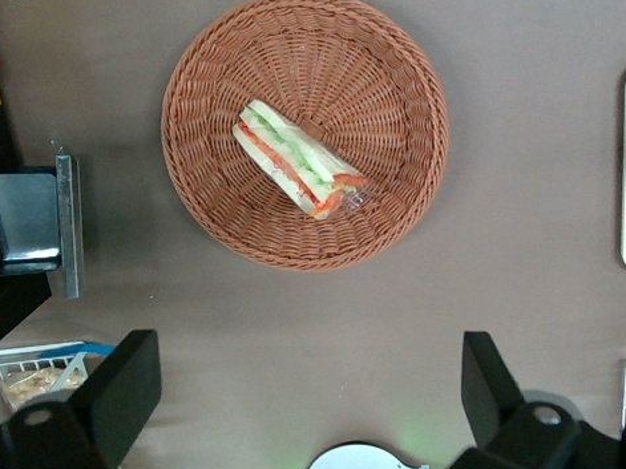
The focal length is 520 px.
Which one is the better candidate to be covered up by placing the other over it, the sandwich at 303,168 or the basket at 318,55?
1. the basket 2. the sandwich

2

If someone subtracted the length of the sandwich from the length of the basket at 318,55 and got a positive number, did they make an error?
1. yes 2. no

2

